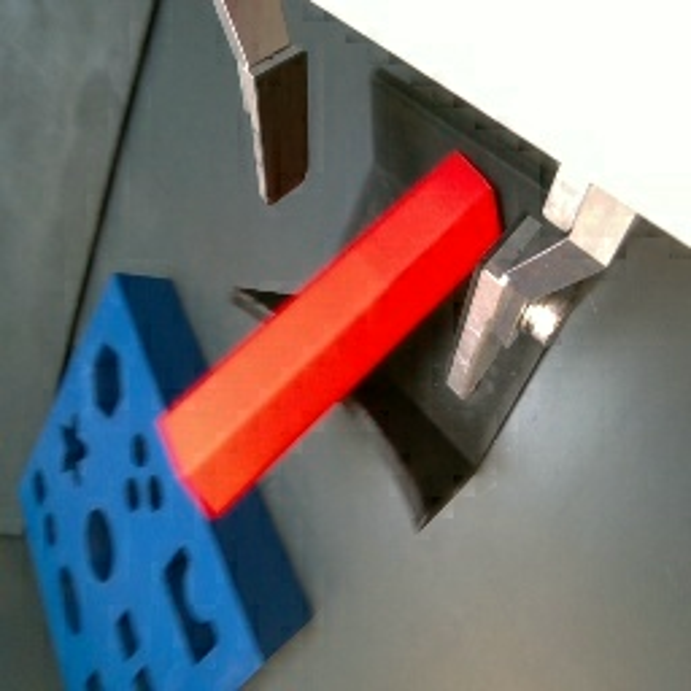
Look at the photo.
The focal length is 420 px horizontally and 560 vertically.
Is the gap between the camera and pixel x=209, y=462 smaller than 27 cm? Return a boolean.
True

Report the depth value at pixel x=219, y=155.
Around 32.0 cm

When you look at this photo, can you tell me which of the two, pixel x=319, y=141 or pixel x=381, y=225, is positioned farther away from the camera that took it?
Pixel x=319, y=141

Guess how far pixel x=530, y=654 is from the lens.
Around 20.5 cm

